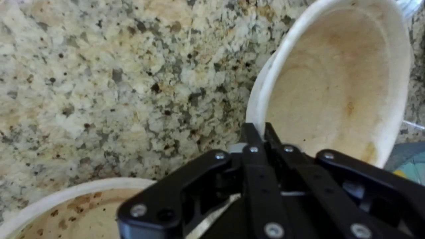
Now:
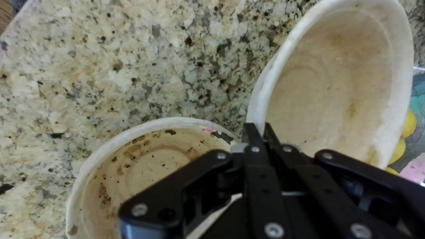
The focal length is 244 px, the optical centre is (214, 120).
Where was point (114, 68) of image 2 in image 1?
[63, 112]
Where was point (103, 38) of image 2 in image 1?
[52, 79]
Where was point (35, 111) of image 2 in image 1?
out of view
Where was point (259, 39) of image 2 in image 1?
[238, 90]
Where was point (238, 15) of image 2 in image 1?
[215, 64]
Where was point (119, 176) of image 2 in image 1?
[61, 230]
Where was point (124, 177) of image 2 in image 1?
[67, 232]
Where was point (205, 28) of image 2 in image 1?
[176, 76]
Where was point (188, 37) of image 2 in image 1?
[155, 83]
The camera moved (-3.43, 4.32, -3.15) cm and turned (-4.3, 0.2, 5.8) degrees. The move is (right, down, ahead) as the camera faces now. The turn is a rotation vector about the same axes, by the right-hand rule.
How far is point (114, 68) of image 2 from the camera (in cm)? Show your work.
Same point in image 1: (63, 112)
Lens distortion: small
Corrected for the turn = (63, 112) rotated by (4.3, -0.2, -5.8) degrees = (60, 109)
Shift in x = 60 - 114 = -54 px
Pixels from centre = 60 - 214 = -154 px
Depth = (focal length · move right - pixels from centre · move ahead) / shift = (244 · (-3.43) - (-154) · (-3.15)) / (-54) = (-836.92 - 485.1) / (-54) = -1322.02 / (-54) = 24.5 cm
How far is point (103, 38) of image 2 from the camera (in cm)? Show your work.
Same point in image 1: (52, 79)
Lens distortion: small
Corrected for the turn = (52, 79) rotated by (4.3, -0.2, -5.8) degrees = (44, 77)
Shift in x = 44 - 103 = -59 px
Pixels from centre = 44 - 214 = -170 px
Depth = (focal length · move right - pixels from centre · move ahead) / shift = (244 · (-3.43) - (-170) · (-3.15)) / (-59) = (-836.92 - 535.5) / (-59) = -1372.42 / (-59) = 23.3 cm
